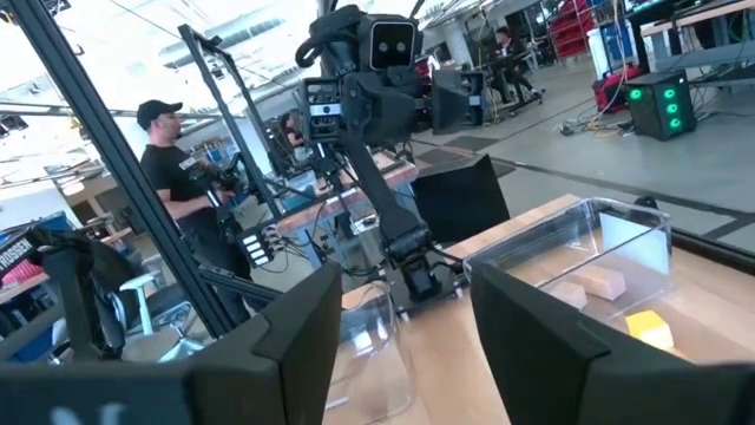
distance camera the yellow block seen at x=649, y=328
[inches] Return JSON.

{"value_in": 16.3}

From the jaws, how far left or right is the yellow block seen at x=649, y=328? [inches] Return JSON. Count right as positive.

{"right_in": 11.4}

